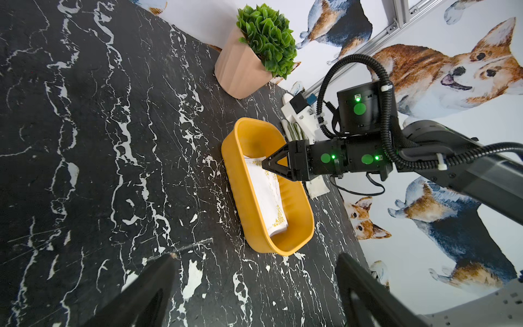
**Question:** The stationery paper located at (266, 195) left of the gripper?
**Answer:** No.

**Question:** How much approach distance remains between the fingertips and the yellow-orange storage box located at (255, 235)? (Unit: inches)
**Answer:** 6 inches.

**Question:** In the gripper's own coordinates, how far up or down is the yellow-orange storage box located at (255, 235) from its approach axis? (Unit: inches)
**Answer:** 6 inches down.

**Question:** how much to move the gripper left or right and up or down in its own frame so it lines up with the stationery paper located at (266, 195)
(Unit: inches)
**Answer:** 1 inch right; 5 inches down.

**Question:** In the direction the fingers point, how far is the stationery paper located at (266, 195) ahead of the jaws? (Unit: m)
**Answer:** 0.24 meters.

